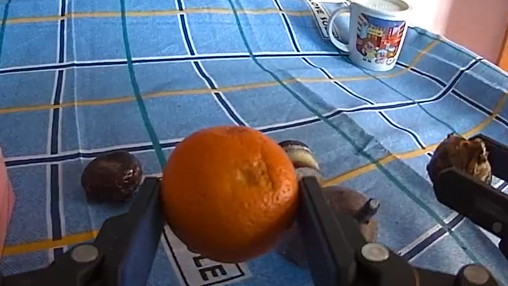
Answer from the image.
If depth is the z coordinate along the optical axis, pointing away from the lens, is the depth of the printed mug lower than that of the orange at pixel column 228, row 189?
no
Sweeping your eyes right to left across the picture, which one do you see second, the printed mug or the orange at pixel column 228, row 189?
the orange
Viewing this photo on a small screen that starts at the top and scrolls down, which of the printed mug or the orange at pixel column 228, row 189 comes into view last?
the orange
When painting this scene from back to front, would the orange at pixel column 228, row 189 be painted before the printed mug?
no
Would the printed mug get closer to the centre if the camera's view shifted left?
no
